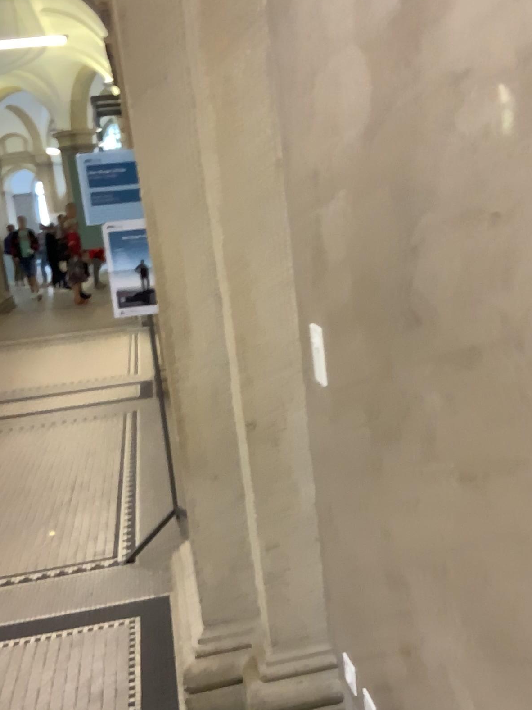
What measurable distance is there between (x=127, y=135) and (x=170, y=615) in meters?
1.72

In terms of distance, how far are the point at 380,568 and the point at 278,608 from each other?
687 mm

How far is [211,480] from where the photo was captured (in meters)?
2.14

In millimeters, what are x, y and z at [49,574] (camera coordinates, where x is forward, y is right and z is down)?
(3254, -978, 992)

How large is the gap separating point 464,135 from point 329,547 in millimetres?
1339

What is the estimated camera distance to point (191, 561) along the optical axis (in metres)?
2.23

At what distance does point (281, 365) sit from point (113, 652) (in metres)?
1.39

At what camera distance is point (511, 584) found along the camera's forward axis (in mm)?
896

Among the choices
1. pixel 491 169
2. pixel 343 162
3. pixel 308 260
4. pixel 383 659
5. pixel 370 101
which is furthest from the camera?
pixel 308 260

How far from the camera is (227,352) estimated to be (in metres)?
2.00

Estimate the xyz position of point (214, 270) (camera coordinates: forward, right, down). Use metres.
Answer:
(2.04, -0.14, -0.24)

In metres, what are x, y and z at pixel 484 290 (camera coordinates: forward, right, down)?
(0.86, 0.26, -0.08)

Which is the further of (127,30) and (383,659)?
(127,30)

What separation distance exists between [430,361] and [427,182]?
0.26 metres

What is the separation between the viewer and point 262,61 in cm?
177

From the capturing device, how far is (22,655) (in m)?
2.66

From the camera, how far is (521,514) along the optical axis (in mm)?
839

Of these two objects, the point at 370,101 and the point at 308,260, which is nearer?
the point at 370,101

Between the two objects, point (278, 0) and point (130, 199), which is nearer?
point (278, 0)

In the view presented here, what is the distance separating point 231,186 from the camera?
6.01ft

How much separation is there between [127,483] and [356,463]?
2855mm

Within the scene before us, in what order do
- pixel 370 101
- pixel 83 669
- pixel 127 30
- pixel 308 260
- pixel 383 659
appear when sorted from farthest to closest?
pixel 83 669 → pixel 127 30 → pixel 308 260 → pixel 383 659 → pixel 370 101

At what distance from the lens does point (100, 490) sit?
4.17 metres
